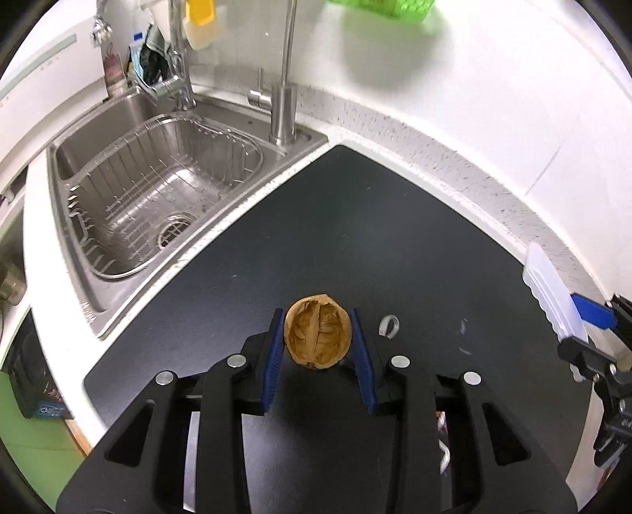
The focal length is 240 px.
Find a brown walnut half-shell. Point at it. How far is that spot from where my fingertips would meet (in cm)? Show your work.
Where the fingertips would meet: pixel (314, 319), depth ≈ 13.1 cm
Brown walnut half-shell: pixel (318, 336), depth ≈ 11.5 cm
Ahead = object depth - fingertip depth = 11.5 - 13.1 = -1.6 cm
Right of the fingertips ≈ 0.2 cm
Down from the fingertips ≈ 0.5 cm
Distance = √(ahead² + right² + down²) = √((-1.6)² + 0.2² + 0.5²) = 1.7 cm
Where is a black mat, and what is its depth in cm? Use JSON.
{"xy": [355, 221], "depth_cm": 26.0}
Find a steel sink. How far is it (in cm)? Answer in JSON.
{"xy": [157, 189], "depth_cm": 43.7}
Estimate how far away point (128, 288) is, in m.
0.183
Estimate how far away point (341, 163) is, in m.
0.313
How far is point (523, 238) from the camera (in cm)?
28.4
